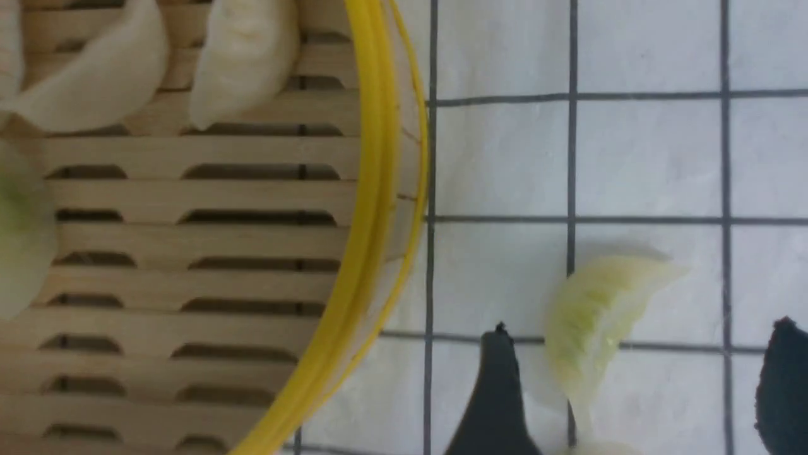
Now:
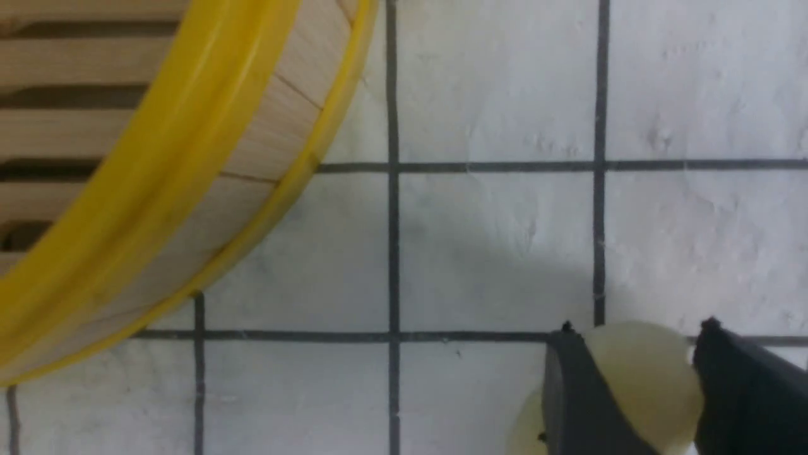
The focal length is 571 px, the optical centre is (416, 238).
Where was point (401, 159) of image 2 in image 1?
[431, 331]
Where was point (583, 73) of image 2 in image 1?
[554, 279]
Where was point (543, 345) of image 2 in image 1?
on the gripper
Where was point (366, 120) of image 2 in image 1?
[408, 303]
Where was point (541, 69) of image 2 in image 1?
[525, 275]
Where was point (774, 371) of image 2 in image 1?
on the gripper
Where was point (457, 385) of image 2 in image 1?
out of view
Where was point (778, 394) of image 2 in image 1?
on the gripper
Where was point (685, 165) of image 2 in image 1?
[625, 345]
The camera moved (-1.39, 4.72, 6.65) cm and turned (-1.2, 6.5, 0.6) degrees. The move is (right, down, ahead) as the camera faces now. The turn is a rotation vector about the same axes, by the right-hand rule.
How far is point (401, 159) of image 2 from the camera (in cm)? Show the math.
Same point in image 1: (431, 331)
Lens distortion: small
With the camera's turn undone = (431, 331) rotated by (1.2, -6.5, -0.6) degrees = (367, 319)
Shift in y = 319 - 159 = 160 px
Pixels from centre = 319 - 238 = 81 px
Depth = (focal length × move down - pixels from centre × move ahead) / shift = (571 × 4.72 - 81 × 6.65) / 160 = (2695.12 - 538.65) / 160 = 2156.47 / 160 = 13.5 cm
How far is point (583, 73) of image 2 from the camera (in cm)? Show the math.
Same point in image 1: (554, 279)
Lens distortion: small
With the camera's turn undone = (554, 279) rotated by (1.2, -6.5, -0.6) degrees = (487, 265)
Shift in y = 265 - 73 = 192 px
Pixels from centre = 265 - 238 = 27 px
Depth = (focal length × move down - pixels from centre × move ahead) / shift = (571 × 4.72 - 27 × 6.65) / 192 = (2695.12 - 179.55) / 192 = 2515.57 / 192 = 13.1 cm
